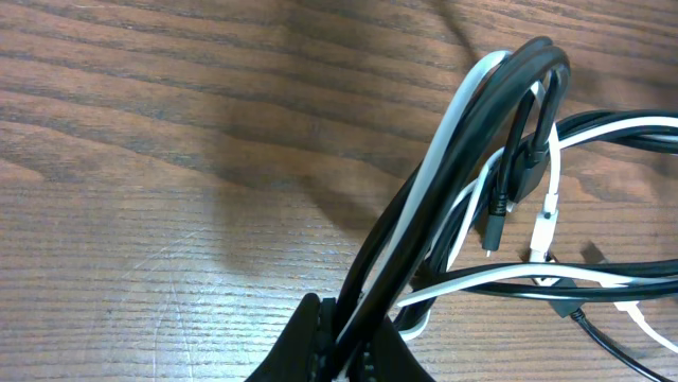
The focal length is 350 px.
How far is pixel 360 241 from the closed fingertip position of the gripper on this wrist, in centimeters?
6.3

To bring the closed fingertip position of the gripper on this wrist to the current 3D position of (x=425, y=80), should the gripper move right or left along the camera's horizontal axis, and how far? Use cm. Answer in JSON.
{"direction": "right", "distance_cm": 4.0}

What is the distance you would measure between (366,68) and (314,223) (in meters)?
0.07

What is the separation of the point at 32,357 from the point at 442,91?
206 millimetres

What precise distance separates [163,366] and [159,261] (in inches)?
1.78

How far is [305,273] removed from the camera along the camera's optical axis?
0.502 feet

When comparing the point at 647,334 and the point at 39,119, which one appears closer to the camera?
the point at 39,119

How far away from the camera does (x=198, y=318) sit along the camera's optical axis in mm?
146

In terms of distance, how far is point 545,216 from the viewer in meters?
0.17

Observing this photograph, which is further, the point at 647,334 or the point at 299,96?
the point at 647,334

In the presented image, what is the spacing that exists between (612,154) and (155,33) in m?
0.22

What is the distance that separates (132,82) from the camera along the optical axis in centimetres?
13.8

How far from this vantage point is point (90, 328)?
139 millimetres

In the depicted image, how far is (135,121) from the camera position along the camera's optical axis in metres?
0.14

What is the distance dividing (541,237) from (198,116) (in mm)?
171

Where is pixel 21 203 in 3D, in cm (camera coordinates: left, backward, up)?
(12.5, -13.3, -0.5)

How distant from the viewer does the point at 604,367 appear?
181 millimetres

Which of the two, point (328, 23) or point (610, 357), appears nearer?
point (328, 23)

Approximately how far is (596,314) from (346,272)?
0.449ft

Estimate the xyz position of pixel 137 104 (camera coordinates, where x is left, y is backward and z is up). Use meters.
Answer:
(0.083, -0.139, 0.035)

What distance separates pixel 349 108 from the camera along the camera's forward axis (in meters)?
0.15

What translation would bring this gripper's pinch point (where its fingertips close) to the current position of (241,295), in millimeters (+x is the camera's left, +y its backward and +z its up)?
(43, -53, -11)

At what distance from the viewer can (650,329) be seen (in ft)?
0.61

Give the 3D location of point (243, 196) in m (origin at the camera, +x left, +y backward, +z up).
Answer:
(0.042, -0.147, -0.002)

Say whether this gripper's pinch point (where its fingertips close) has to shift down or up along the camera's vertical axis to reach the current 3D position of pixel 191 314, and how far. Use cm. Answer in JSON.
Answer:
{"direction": "down", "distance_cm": 1.9}
